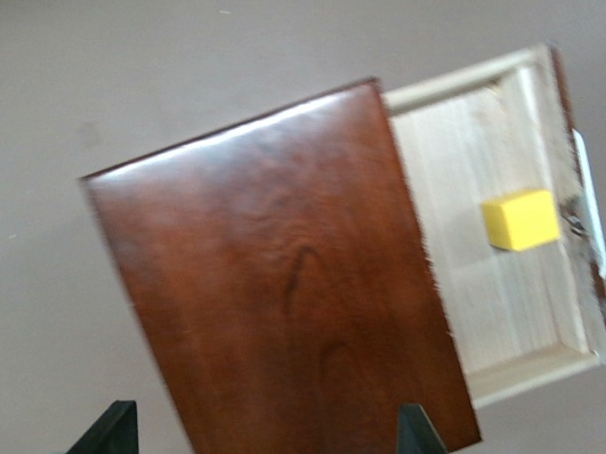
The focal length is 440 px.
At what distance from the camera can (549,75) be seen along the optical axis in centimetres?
40.5

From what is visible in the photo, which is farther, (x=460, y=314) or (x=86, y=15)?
(x=86, y=15)

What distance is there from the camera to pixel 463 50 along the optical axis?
566 mm

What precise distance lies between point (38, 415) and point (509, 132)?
69.3 cm

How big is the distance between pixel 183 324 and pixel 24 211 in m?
0.331

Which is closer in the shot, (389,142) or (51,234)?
(389,142)

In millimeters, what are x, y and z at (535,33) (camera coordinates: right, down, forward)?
(293, -243, 567)

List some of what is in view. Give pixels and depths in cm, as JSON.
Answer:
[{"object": "box", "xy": [282, 299], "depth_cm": 37.6}]

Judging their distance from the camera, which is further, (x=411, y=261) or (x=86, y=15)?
(x=86, y=15)

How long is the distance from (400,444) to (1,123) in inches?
23.90

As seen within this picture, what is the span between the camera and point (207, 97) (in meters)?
0.556

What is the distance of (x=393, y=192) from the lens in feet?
1.215

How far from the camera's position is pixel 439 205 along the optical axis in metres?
0.469

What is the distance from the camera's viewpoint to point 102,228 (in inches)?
14.25

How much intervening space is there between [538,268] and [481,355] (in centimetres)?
11.4

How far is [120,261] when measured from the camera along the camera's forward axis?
36.5cm

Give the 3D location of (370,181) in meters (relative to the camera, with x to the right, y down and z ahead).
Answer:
(0.055, -0.037, 0.369)

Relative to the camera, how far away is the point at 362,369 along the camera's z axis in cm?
38.7
